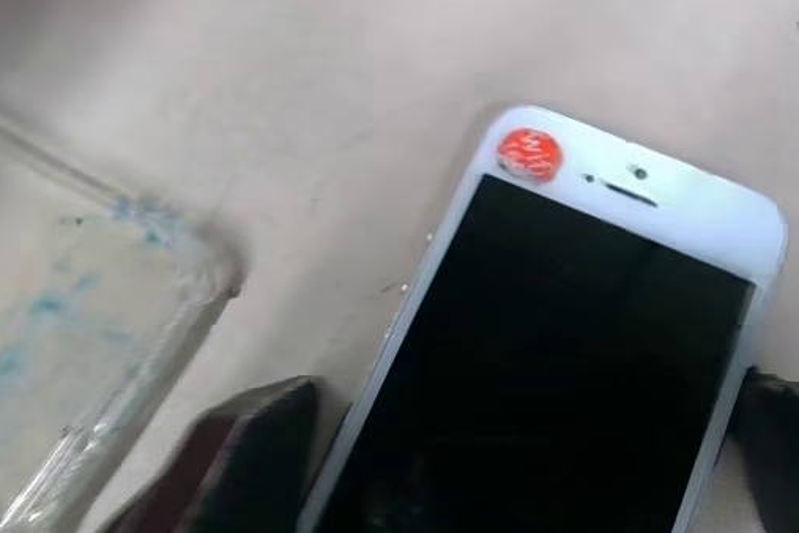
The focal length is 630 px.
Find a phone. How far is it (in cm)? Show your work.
Location: (553, 447)
Opposite edges: (354, 404), (691, 521)
Size in pixels = √((691 - 354)² + (521 - 404)²) = 357 px
True size ≈ 5.3 cm
Depth = focal length · true size / size in pixels = 630 · 5.3 / 357 = 9.4 cm
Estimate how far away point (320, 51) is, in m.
0.114
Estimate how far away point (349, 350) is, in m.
0.102
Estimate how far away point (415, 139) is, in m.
0.111
